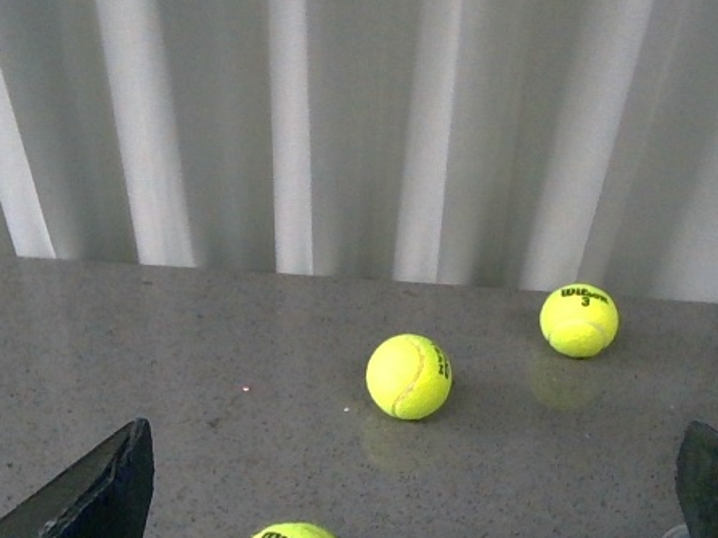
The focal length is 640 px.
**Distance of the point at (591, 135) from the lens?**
24.5 inches.

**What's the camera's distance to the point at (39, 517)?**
2.9 inches.

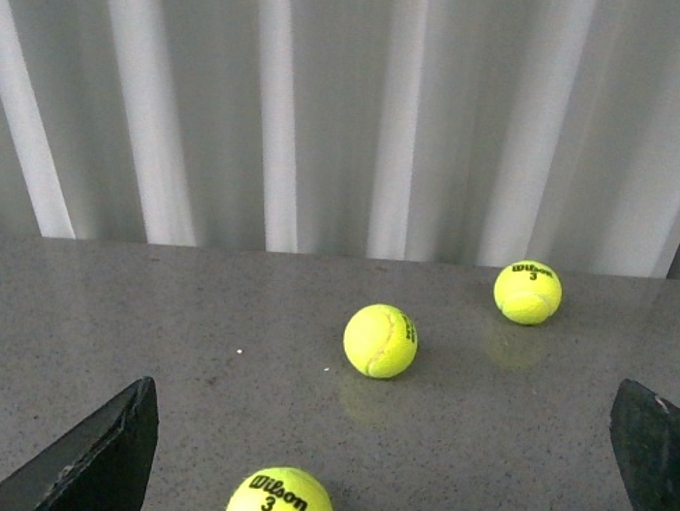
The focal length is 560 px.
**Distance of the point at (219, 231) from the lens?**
28.6 inches.

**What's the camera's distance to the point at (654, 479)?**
3.4 inches.

